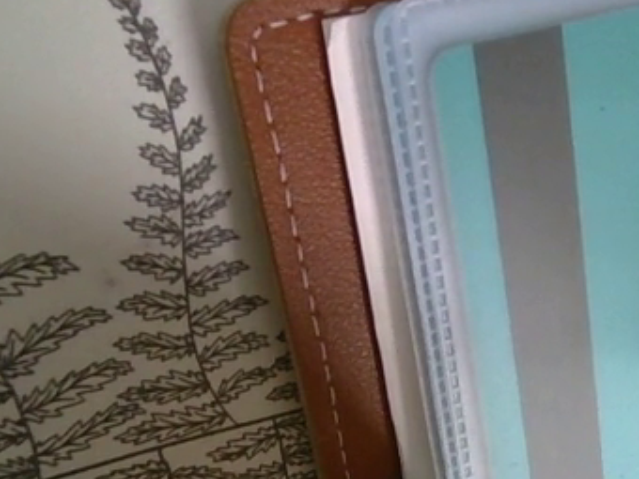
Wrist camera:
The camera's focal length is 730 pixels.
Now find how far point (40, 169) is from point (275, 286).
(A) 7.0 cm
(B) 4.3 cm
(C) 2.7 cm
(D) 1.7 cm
C
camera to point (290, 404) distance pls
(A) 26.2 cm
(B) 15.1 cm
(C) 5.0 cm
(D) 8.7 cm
D
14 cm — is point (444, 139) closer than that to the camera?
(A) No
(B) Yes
B
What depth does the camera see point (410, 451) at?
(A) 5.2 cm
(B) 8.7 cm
B
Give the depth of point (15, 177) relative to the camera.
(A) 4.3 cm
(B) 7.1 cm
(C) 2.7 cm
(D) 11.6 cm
B
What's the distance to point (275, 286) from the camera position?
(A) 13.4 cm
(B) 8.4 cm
B
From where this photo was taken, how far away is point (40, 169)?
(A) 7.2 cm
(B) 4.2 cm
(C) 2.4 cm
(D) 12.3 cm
A
